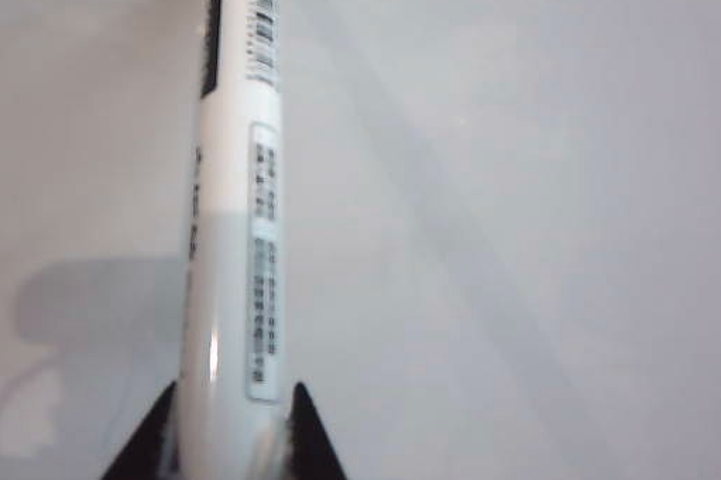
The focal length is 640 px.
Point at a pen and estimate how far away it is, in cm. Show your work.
Position in the image: (237, 177)
Edge pixels: (194, 194), (282, 194)
Size in the image = 282 - 194 = 88 px
Physical size: about 1.5 cm
Depth = focal length * physical size / size in the image = 640 * 1.5 / 88 = 10.9 cm
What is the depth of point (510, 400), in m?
0.21
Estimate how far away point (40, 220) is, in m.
0.22
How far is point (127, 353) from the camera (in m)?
0.25
